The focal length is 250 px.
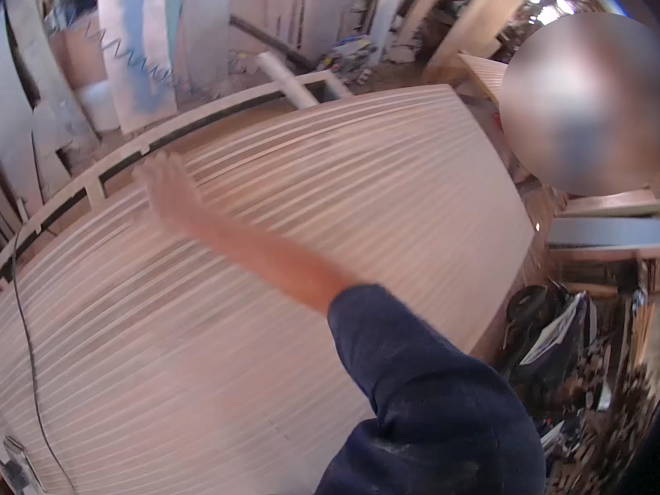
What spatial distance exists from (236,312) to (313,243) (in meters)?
0.183

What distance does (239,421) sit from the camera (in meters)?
0.349

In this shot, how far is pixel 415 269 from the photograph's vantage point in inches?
20.69

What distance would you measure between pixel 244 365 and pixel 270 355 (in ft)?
0.159

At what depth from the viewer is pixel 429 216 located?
1.870 ft

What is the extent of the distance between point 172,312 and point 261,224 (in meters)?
0.218

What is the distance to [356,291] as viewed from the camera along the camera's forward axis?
0.281 metres

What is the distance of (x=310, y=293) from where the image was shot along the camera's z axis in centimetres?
43.9

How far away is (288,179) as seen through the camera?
463 millimetres

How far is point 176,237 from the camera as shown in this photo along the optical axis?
1.132 feet

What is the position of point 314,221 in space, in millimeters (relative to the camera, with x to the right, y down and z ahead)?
(-28, -48, 469)

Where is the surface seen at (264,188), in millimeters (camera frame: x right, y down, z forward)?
(-118, -108, 443)

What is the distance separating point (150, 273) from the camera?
0.332m

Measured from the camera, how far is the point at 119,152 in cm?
39.0

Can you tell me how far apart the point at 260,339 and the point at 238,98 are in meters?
0.563

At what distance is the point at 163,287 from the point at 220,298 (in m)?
0.099

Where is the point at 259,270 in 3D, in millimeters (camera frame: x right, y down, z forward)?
(-119, 39, 418)
